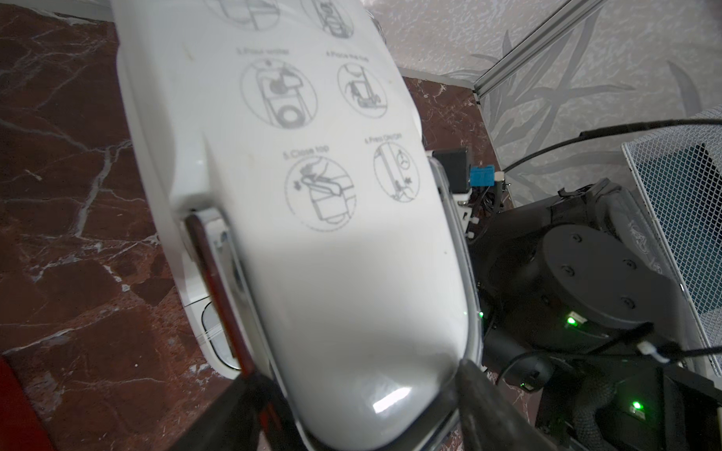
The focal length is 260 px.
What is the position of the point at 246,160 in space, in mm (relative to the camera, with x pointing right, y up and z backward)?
(-32, 17, -74)

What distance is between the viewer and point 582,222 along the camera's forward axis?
0.230 meters

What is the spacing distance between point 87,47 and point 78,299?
9.07 inches

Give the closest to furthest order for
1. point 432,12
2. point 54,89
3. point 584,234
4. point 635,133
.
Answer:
point 584,234
point 54,89
point 432,12
point 635,133

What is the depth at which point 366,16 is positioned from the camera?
0.402 feet

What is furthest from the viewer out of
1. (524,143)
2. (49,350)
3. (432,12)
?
(524,143)

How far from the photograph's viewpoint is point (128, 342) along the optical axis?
0.223 meters

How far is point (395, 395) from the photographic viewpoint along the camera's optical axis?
77mm

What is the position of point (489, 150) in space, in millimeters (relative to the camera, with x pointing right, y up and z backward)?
(291, 160, -603)

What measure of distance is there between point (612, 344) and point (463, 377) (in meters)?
0.114

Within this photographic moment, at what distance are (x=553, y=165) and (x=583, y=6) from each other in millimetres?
281

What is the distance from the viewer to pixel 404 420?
3.07 inches

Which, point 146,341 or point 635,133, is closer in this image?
point 146,341

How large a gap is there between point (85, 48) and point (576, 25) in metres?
0.785

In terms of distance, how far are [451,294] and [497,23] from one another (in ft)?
2.052

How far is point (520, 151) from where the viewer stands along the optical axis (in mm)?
658

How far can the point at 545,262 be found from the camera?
0.452 feet

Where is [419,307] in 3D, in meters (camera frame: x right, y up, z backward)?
(0.020, -0.026, -0.089)

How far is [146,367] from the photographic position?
8.86 inches

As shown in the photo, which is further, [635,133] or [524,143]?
[524,143]

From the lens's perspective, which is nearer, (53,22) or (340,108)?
(340,108)

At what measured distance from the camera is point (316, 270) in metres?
0.075

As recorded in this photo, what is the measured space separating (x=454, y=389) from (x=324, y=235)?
6.6 centimetres
